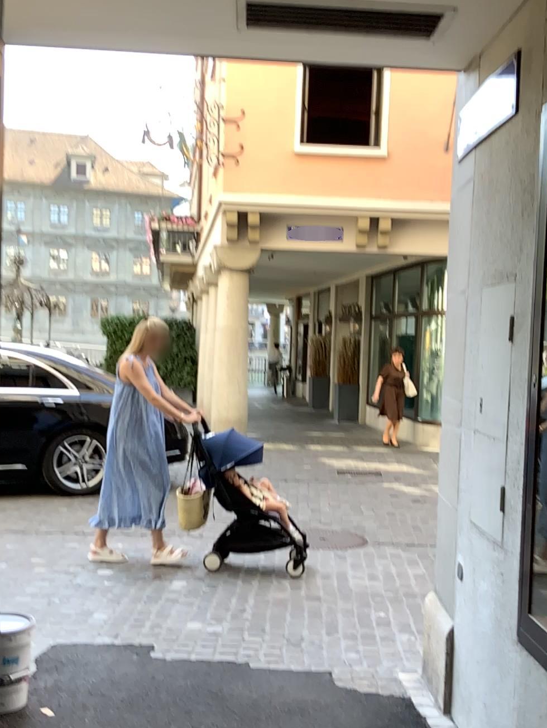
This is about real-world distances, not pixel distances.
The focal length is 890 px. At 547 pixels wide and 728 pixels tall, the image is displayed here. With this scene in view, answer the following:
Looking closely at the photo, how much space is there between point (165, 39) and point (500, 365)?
6.07 feet

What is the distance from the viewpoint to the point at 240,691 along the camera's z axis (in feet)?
12.1

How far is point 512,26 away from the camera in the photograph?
306cm

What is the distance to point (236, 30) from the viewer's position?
341 centimetres

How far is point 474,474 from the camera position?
3246 mm

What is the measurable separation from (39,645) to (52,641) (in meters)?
0.07

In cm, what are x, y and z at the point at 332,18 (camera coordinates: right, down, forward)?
(21, -123, 320)

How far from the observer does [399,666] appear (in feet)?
13.6

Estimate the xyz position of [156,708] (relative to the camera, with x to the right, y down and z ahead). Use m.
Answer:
(-0.46, 1.36, 3.50)

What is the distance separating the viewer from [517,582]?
2811 millimetres

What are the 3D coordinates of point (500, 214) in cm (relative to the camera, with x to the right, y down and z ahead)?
(80, -52, 312)

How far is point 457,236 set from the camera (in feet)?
11.6

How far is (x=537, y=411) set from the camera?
2707mm

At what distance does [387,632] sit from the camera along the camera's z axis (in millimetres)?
4654
